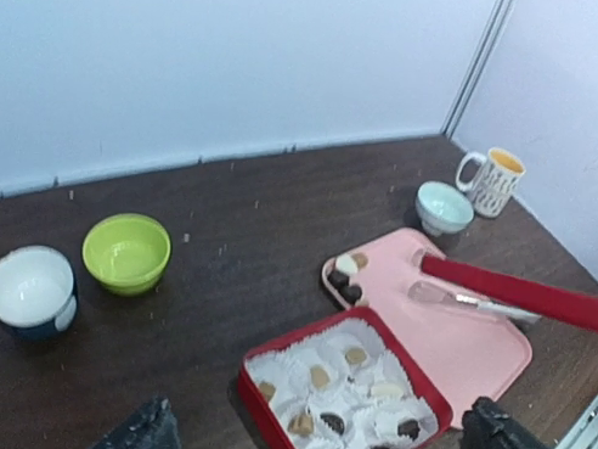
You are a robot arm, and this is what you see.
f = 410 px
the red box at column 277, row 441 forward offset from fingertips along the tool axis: 17 cm.
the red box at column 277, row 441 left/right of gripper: Left.
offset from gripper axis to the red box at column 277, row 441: 4 cm to the left; 27 cm down.
